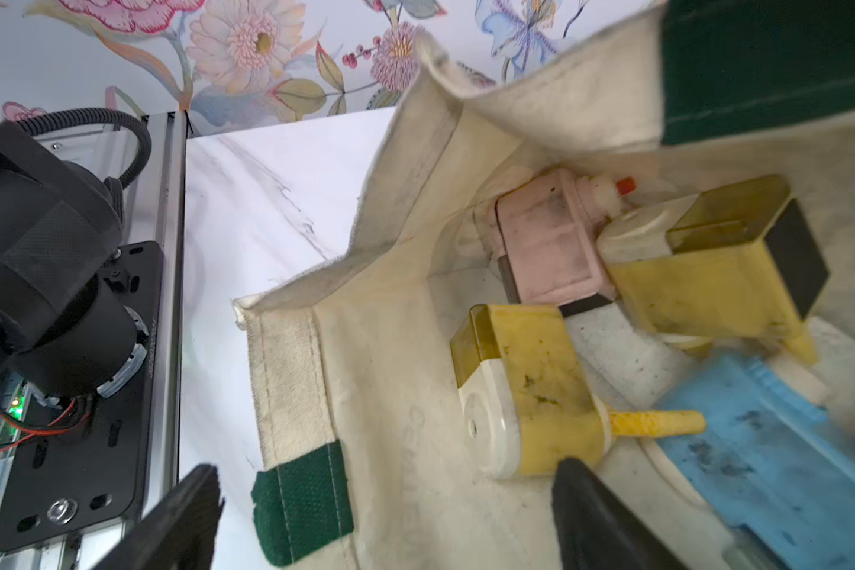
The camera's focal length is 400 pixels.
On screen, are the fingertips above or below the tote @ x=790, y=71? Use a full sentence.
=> In the picture, the fingertips are below the tote @ x=790, y=71.
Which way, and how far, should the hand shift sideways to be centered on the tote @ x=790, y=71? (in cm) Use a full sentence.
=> The TCP must translate sideways to align with the tote @ x=790, y=71, by 9.1 cm to the right.
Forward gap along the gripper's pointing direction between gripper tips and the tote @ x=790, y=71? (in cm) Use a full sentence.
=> The tote @ x=790, y=71 lies ahead of the gripper tips, along the gripper axis, by 3.6 cm.
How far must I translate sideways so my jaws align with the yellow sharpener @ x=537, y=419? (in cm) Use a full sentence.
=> The TCP must translate sideways to align with the yellow sharpener @ x=537, y=419, by 8.0 cm to the right.
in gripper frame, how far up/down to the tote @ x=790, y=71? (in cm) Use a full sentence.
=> The up/down move of the end effector in its own frame that lines it up with the tote @ x=790, y=71 is 8.5 cm up.
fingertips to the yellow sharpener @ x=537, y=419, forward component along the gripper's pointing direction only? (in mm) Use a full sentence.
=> Ignoring sideways offset, the yellow sharpener @ x=537, y=419 is ahead of the fingertips along the gripper's axis by 88 mm.
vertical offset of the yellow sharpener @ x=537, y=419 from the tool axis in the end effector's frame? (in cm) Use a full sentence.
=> The up/down move of the end effector in its own frame that lines it up with the yellow sharpener @ x=537, y=419 is 6.9 cm down.
